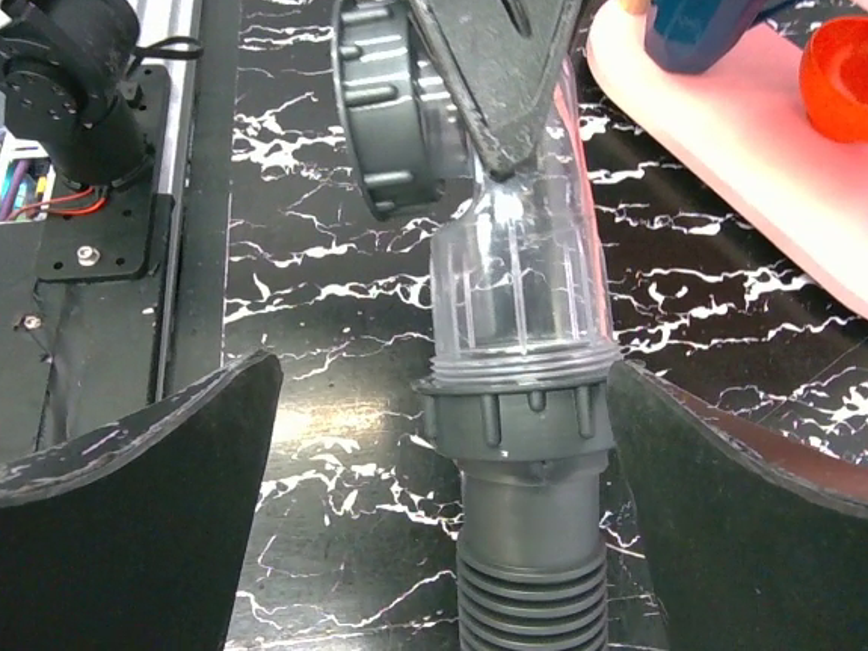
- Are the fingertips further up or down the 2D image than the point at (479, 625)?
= up
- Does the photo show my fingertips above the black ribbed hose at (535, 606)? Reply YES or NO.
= YES
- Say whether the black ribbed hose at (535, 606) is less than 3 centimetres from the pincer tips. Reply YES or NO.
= NO
